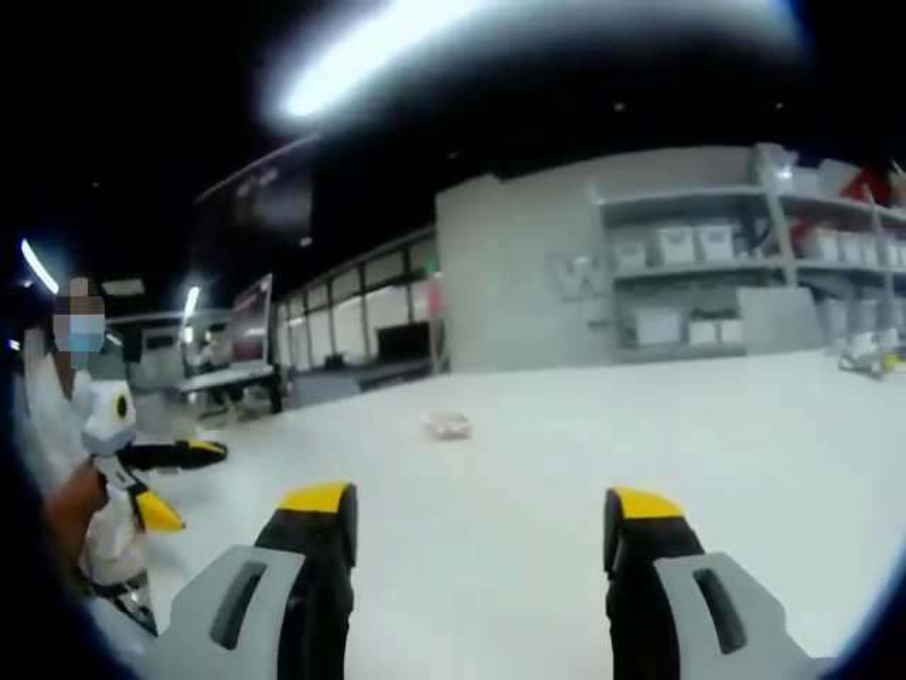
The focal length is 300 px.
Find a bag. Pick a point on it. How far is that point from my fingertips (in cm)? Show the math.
Where the fingertips would meet: at (498, 475), depth ≈ 12.8 cm
Bag: at (446, 425), depth ≈ 45.8 cm
Ahead = object depth - fingertip depth = 45.8 - 12.8 = 33.0 cm
Right of the fingertips ≈ -5.3 cm
Down from the fingertips ≈ 5.8 cm
Distance = √(ahead² + right² + down²) = √(33.0² + (-5.3)² + 5.8²) = 33.9 cm
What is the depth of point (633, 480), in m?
0.238
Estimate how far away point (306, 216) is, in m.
0.601
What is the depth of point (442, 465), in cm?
34.6
